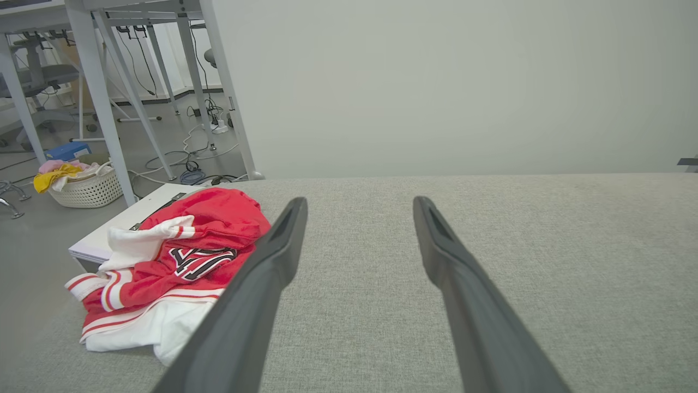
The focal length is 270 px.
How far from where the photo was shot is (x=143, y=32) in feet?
6.506

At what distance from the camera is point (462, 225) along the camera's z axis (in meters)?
0.338

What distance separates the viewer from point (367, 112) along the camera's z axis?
0.643 meters

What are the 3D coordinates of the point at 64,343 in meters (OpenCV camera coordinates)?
(-0.281, 0.155, 0.243)

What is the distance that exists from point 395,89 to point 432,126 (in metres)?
0.130

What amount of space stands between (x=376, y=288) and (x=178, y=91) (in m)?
2.997

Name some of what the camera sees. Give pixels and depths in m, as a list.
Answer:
- floor (168, 131): 1.919 m
- white basket (90, 191): 1.041 m

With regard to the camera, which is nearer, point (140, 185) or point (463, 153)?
point (463, 153)

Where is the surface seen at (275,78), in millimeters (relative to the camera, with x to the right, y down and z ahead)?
(-170, -256, 622)

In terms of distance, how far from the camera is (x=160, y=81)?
7.476 feet

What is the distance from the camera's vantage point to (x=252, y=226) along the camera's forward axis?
0.283m

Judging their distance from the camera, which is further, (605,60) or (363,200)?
(605,60)

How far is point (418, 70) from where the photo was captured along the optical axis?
580mm

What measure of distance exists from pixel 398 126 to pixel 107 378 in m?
0.635

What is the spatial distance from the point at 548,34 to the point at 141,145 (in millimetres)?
2159

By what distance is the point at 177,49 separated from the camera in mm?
2473

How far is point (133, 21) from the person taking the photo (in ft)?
4.023

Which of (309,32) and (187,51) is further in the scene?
(187,51)
